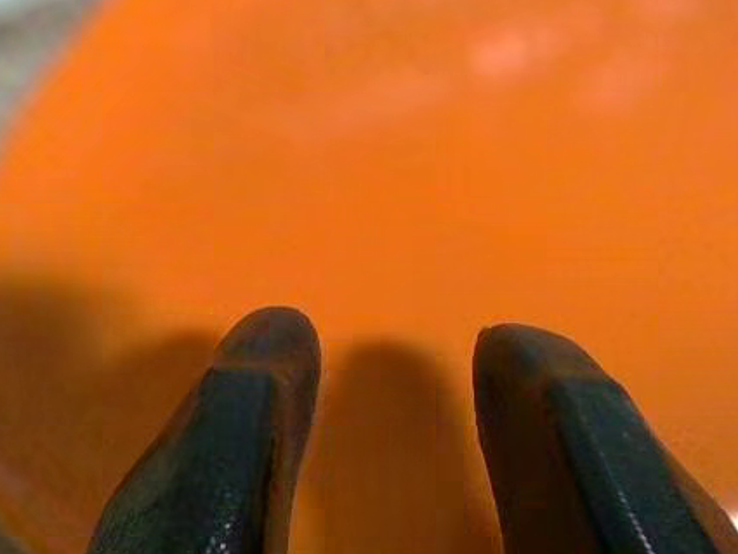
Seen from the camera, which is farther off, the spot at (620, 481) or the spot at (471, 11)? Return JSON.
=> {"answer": "spot at (471, 11)"}
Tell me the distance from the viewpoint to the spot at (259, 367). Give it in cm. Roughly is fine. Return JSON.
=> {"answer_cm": 8}
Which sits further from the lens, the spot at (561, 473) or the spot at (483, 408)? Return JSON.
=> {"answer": "spot at (483, 408)"}
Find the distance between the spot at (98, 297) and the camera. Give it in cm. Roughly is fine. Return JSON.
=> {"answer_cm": 14}
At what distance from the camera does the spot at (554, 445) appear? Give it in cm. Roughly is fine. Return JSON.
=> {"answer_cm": 7}
